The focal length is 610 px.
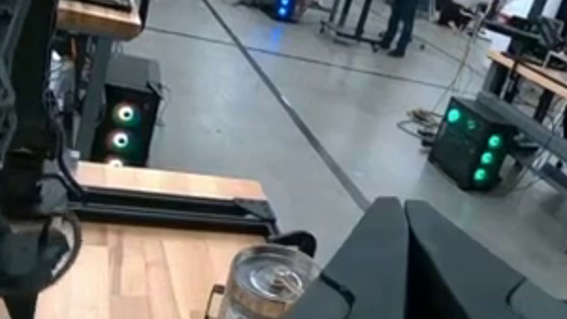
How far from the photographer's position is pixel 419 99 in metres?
5.07

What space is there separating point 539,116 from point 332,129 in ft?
4.40

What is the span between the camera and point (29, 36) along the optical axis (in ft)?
1.97

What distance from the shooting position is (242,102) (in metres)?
4.02

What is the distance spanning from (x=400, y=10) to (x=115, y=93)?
3815 millimetres

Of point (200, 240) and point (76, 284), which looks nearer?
point (76, 284)

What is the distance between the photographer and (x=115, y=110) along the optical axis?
2.40 m

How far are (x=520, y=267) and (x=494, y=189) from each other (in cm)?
96.1

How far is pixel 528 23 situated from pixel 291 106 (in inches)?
67.59

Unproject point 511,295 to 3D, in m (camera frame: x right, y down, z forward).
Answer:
(0.026, 0.016, 0.069)

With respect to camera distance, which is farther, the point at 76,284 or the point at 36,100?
the point at 76,284

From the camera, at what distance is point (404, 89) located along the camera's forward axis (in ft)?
17.07

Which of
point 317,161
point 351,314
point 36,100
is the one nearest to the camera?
point 351,314

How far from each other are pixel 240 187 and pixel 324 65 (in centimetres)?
433.6

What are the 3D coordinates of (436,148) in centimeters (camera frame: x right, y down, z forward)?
(101.2, -7.6, 397.7)

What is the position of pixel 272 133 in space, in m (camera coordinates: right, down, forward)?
(-0.058, -0.162, 3.722)

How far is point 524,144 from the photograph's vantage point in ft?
12.53

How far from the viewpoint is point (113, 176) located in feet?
3.35

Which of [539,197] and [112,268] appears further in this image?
[539,197]

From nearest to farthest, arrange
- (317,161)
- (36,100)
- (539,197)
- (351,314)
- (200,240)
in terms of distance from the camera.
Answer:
(351,314), (36,100), (200,240), (317,161), (539,197)

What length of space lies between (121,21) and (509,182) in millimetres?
3197

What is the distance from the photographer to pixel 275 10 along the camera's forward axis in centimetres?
594.1

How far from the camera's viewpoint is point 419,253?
0.09m
